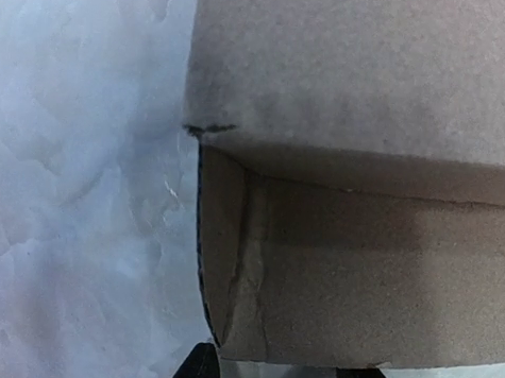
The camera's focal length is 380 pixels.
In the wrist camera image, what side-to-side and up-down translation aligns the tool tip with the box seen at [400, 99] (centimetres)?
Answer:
2.1 cm right, 7.1 cm up
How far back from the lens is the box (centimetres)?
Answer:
approx. 6.1 cm
